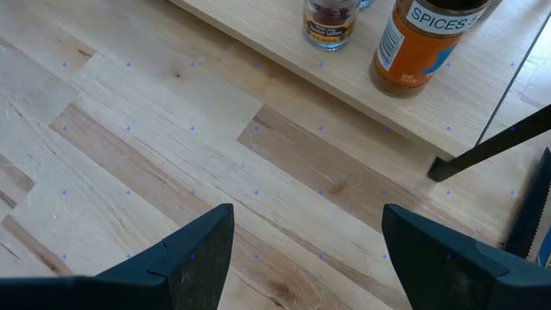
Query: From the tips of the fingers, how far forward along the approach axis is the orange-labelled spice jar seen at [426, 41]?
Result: Approximately 82 millimetres.
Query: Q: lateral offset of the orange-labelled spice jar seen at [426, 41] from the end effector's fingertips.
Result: 70 millimetres to the right.
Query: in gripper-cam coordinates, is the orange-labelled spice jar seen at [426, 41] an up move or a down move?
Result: Up.
